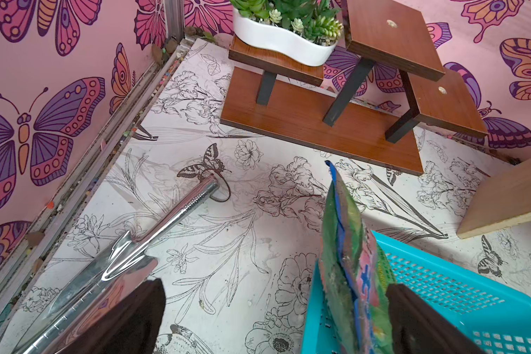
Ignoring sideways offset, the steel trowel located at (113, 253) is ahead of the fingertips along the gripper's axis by 16.4 cm.
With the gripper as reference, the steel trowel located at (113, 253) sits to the left.
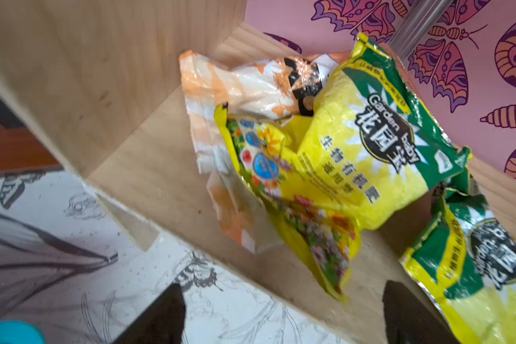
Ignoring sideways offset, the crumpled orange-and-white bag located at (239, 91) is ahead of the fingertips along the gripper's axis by 11.3 cm.
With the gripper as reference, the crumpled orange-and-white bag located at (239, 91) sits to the left.
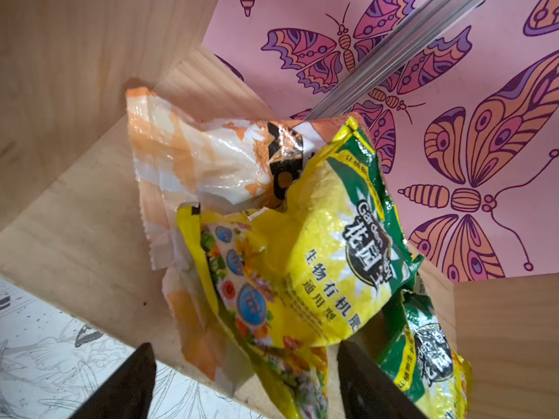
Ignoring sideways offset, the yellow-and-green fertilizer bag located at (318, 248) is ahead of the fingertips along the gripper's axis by 3.6 cm.
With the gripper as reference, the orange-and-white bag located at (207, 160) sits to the left.
